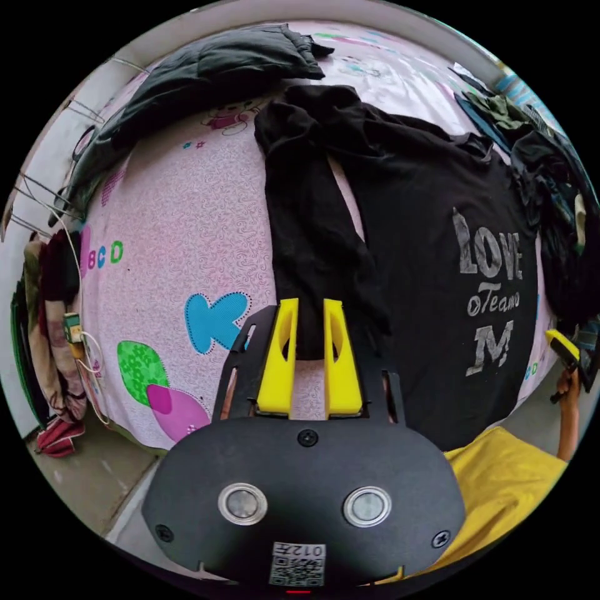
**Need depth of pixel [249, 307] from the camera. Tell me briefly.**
Somewhere near 21.3 cm.

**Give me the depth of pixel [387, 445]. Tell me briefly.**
Looks like 4.3 cm.

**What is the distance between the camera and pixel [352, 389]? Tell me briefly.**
Roughly 6.7 cm.

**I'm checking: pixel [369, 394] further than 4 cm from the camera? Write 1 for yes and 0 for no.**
1

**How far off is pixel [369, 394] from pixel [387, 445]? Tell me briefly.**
Roughly 2.4 cm.

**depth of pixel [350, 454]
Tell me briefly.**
Roughly 4.2 cm.

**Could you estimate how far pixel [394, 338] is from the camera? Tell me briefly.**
Depth: 20.7 cm.

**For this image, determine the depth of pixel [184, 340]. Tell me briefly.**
Somewhere near 22.1 cm.

